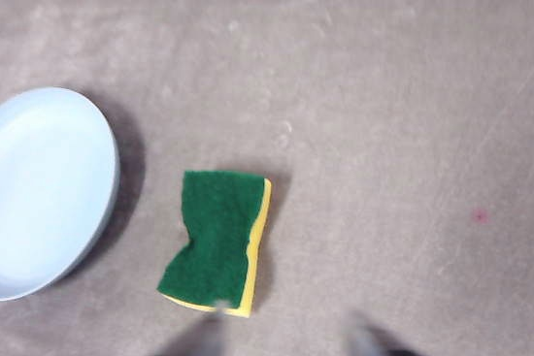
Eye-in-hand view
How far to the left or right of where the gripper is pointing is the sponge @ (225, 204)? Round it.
left: 4 cm
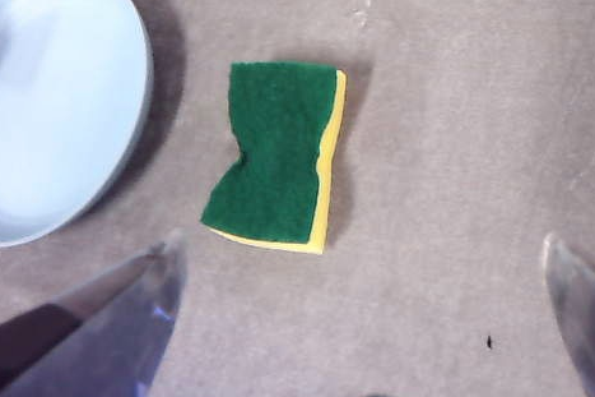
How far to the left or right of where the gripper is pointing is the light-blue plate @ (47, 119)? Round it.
left: 22 cm
